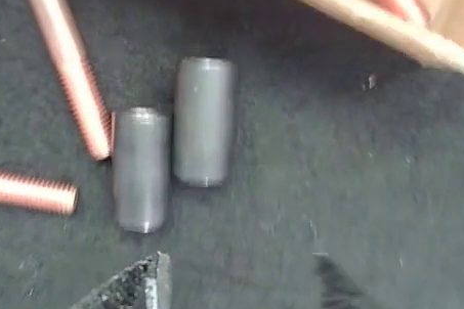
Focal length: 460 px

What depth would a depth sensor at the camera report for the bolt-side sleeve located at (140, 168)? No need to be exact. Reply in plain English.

Around 14cm.

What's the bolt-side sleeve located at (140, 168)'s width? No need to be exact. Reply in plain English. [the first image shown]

It measures about 2cm.

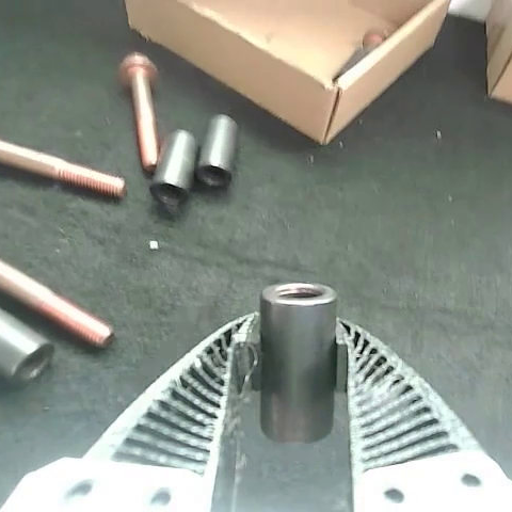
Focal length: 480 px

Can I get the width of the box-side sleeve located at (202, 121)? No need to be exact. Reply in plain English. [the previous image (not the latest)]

Around 2cm, I'd say.

